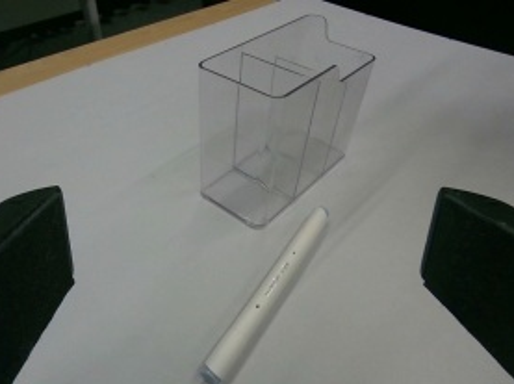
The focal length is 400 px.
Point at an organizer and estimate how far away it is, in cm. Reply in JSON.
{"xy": [260, 169], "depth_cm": 25.2}
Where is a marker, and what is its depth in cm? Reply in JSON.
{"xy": [219, 366], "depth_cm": 20.3}
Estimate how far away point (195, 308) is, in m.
0.239
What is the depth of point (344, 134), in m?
0.314
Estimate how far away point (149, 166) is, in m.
0.333
